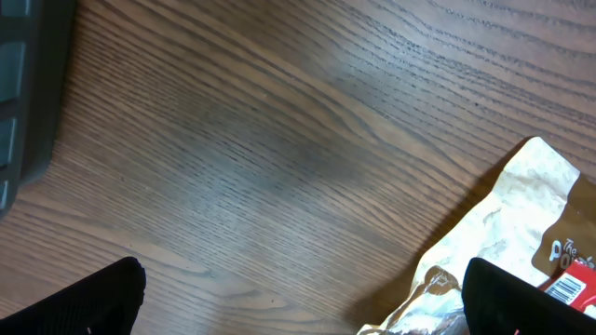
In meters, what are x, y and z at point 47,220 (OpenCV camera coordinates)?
(-0.184, 0.037, 0.219)

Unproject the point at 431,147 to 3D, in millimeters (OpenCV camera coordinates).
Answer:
(83, -14, 187)

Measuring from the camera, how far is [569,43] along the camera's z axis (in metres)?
0.162

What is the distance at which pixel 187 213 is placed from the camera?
0.697ft

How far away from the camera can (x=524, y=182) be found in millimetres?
185

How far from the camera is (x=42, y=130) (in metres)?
0.179

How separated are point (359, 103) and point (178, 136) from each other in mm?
114

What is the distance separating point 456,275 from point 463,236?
32 millimetres

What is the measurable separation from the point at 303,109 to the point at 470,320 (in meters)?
0.132

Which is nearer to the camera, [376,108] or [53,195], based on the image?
[376,108]

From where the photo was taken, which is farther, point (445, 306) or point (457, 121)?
point (445, 306)

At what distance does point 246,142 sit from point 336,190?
0.218 ft

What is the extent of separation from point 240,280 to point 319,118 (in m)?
0.140

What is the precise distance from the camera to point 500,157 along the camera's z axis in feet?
0.616

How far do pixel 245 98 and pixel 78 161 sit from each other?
12.2 cm

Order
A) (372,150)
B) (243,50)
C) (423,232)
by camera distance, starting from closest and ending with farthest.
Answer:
(243,50) < (372,150) < (423,232)

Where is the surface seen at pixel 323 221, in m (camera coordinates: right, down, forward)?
(0.018, 0.037, 0.211)

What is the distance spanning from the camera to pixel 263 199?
0.206 m

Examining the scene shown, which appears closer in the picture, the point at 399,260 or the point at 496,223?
the point at 496,223

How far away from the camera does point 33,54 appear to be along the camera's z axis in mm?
139

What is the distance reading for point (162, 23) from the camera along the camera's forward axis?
6.49 inches

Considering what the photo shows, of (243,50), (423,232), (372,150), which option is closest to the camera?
(243,50)

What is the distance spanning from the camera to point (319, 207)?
206 millimetres
